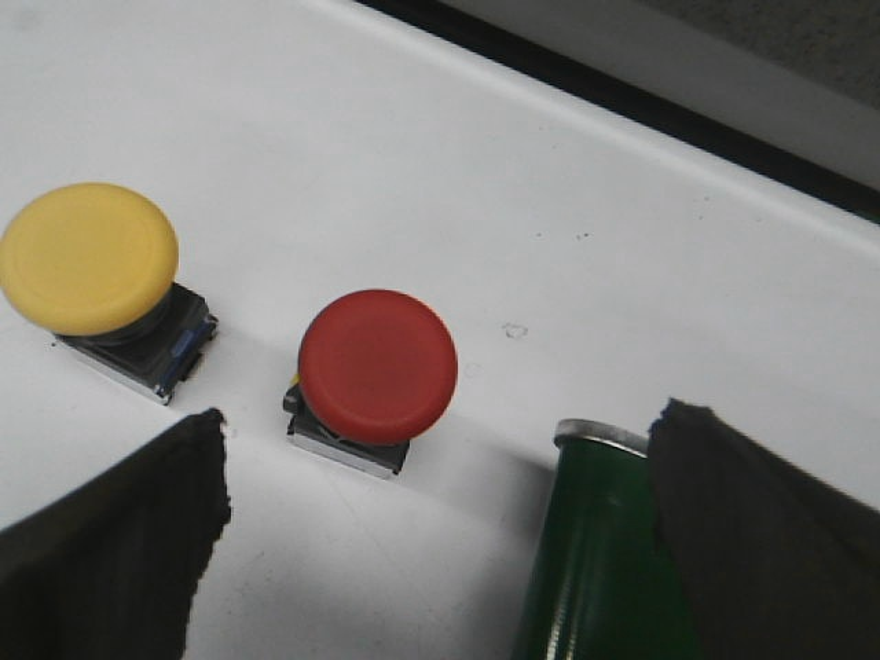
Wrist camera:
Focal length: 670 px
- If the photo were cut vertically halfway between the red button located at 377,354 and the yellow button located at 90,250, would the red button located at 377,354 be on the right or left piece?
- right
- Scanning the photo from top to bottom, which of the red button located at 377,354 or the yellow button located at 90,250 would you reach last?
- the red button
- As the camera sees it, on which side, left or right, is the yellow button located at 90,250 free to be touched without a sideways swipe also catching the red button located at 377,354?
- left
